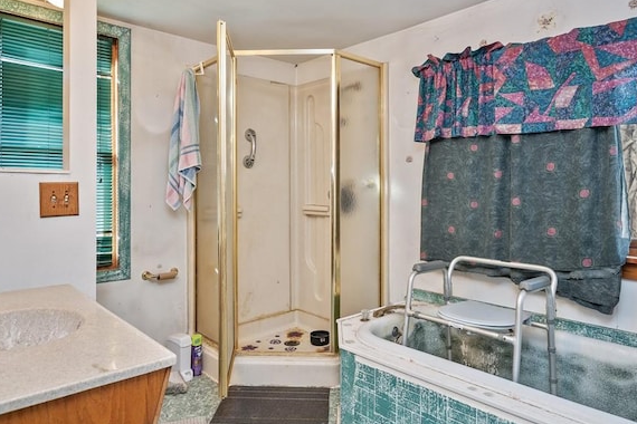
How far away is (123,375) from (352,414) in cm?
120

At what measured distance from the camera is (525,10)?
81.3 inches

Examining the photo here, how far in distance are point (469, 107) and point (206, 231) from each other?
1711mm

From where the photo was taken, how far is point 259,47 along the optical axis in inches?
118

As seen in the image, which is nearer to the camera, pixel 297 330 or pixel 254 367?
pixel 254 367

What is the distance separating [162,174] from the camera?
271cm

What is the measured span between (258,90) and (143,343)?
2489 millimetres

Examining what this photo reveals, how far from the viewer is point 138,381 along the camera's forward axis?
2.99 ft

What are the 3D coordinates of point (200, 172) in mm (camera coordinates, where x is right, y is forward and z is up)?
(-730, 2618, 246)

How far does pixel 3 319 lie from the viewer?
1.31 metres

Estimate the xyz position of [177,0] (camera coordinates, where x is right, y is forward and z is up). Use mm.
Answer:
(-747, 2229, 1120)

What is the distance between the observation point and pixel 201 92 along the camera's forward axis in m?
2.62

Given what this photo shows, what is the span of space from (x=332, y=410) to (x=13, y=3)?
2.60 m

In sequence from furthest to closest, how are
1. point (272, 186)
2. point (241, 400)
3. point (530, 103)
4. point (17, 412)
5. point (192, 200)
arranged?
point (272, 186)
point (192, 200)
point (241, 400)
point (530, 103)
point (17, 412)

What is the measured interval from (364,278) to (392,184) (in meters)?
0.64

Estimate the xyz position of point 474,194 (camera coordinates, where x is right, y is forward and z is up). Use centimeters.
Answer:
(83, 224, 9)

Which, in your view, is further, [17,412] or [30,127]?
[30,127]

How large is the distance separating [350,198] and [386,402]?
1329 millimetres

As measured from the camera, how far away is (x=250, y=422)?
2.11 meters

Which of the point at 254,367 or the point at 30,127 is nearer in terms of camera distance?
the point at 30,127

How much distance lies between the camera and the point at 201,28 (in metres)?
2.62

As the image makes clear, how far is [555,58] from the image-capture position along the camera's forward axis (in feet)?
6.18

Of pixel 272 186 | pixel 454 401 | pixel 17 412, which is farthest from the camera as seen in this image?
pixel 272 186
